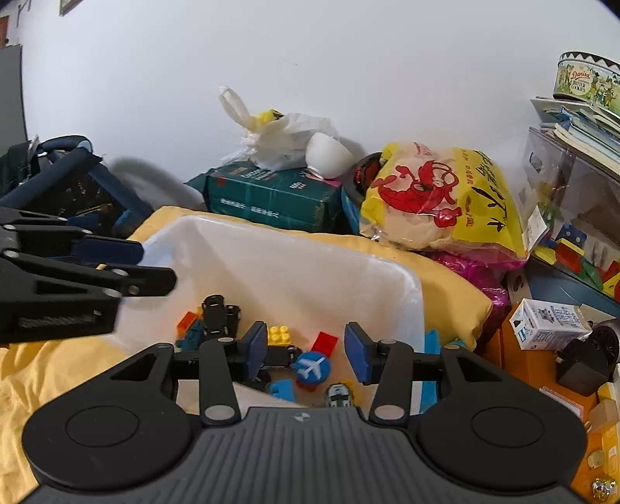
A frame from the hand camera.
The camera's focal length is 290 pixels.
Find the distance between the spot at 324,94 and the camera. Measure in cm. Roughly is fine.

Close to 55 cm.

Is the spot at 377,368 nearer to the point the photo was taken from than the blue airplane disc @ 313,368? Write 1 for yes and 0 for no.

1

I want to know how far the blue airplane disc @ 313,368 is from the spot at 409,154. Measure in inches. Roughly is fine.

Around 14 in, point to point.

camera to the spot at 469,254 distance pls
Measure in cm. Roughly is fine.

37 cm from the camera.

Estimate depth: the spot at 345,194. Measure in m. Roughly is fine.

Roughly 0.48 m from the viewpoint.

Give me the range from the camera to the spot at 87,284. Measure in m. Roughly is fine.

Roughly 0.10 m from the viewpoint.

